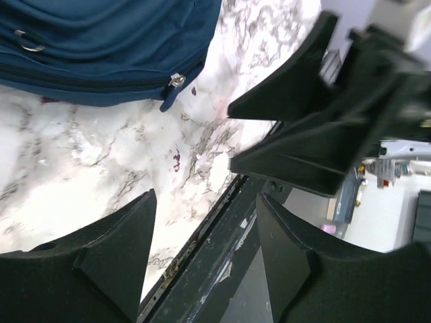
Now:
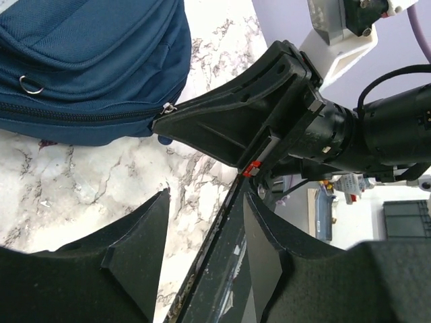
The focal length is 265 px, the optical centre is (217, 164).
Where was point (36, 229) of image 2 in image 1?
[33, 186]
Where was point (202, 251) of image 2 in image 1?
[207, 220]
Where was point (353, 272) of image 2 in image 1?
on the gripper
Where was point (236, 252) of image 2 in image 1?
[243, 225]
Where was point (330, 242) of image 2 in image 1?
[349, 225]
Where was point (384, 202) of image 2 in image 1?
[421, 191]
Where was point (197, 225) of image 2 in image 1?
[205, 195]
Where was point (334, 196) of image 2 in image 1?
[364, 179]
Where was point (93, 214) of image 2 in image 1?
[94, 176]
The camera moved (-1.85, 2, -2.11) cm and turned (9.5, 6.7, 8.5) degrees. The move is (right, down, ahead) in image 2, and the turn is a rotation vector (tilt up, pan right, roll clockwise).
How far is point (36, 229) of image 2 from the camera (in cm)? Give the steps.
Same point in image 1: (33, 186)
Lens distortion: small
Corrected for the turn = (33, 186) rotated by (-9.5, -6.7, -8.5) degrees = (-16, 269)
Shift in x = -16 - 36 = -52 px
Pixels from centre = -16 - 217 = -233 px
Depth = (focal length × move right - pixels from centre × move ahead) / shift = (265 × (-1.85) - (-233) × (-2.11)) / (-52) = (-490.25 - 491.63) / (-52) = -981.88 / (-52) = 18.9 cm
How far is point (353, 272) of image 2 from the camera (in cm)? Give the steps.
Same point in image 1: it moves with the camera, so can't triangulate
Depth by eye ≈ 3.6 cm
